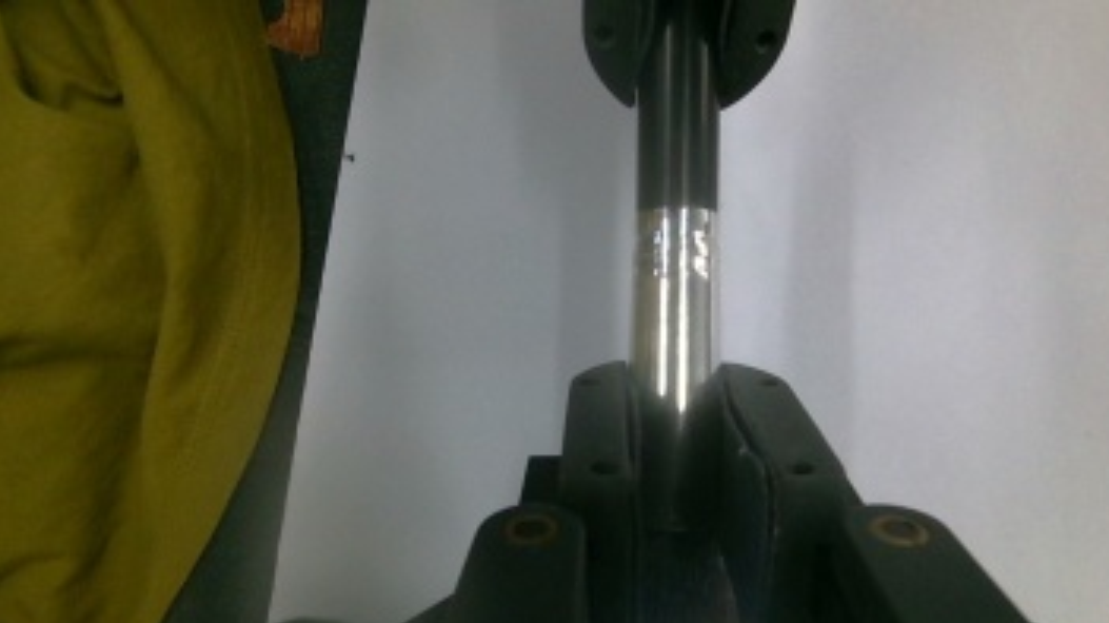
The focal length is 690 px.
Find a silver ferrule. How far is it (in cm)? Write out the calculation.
Location: (674, 229)
Edges: (674, 210), (674, 409)
Span in pixels = 409 - 210 = 199 px
Real span ~ 2.6 cm
Distance = focal length * real span / span in pixels = 690 * 2.6 / 199 = 9.0 cm
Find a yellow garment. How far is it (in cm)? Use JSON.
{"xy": [121, 175], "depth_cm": 22.5}
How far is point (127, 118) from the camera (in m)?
0.238
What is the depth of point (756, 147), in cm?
16.3
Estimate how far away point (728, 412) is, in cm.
9.2
